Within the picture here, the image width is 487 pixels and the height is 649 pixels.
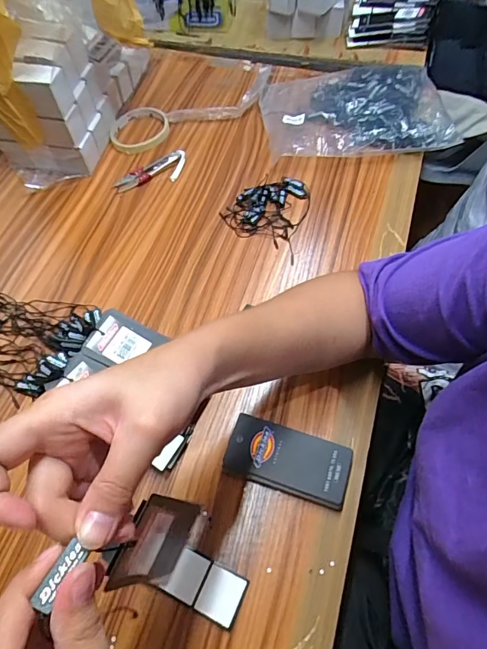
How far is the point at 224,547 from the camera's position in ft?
1.179

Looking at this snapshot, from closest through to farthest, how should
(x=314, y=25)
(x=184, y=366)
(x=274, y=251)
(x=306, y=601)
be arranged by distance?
(x=184, y=366)
(x=306, y=601)
(x=274, y=251)
(x=314, y=25)

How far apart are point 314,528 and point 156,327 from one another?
0.840ft

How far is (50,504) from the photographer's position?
181 millimetres

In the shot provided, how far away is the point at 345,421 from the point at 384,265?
0.155 m

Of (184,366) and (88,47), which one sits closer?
(184,366)

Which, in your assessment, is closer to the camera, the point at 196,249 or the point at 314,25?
the point at 196,249

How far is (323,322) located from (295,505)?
0.166 m

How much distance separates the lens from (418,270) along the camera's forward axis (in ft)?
1.065

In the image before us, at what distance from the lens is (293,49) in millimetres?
699

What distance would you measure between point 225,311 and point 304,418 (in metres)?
0.146

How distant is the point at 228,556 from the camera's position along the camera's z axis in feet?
1.167

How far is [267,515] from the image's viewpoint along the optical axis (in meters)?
0.371

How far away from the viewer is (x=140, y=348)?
410 millimetres

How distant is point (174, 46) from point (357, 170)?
416 millimetres

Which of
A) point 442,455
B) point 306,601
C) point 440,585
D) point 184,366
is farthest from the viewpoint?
point 306,601

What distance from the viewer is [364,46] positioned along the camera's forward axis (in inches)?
27.03

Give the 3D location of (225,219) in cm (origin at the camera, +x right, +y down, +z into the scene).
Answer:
(-2.3, -13.5, 54.5)

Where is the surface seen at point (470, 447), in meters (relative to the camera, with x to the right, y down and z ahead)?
(0.154, 0.084, 0.289)

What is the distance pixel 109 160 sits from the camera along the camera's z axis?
2.014ft

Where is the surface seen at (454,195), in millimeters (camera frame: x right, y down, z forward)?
(775, -473, 1563)

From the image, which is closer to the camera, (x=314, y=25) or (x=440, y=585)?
(x=440, y=585)

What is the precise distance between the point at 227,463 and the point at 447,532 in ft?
0.597
